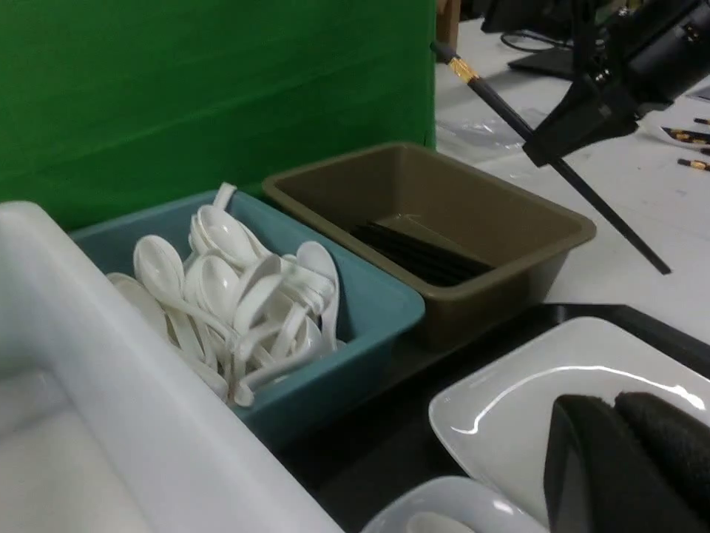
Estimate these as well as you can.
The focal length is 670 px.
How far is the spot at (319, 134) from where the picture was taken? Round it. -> 80 centimetres
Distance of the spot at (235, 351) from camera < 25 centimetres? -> No
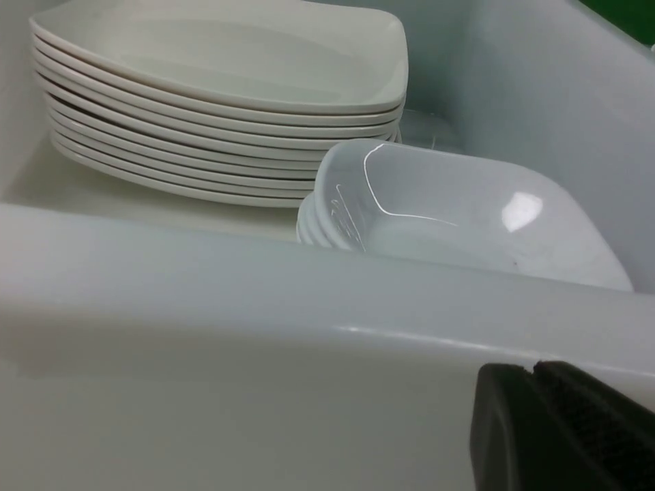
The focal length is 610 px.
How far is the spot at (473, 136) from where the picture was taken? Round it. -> 54 centimetres
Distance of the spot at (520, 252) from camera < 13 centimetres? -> No
